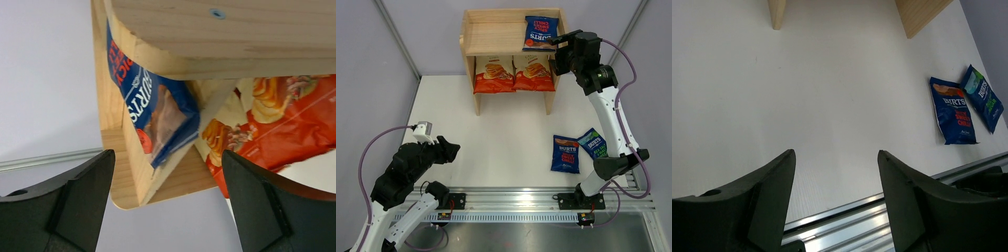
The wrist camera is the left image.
(1) Closer to the jaws, the orange-red bag at [286, 126] or is it the screw at [215, 13]?
Solution: the screw
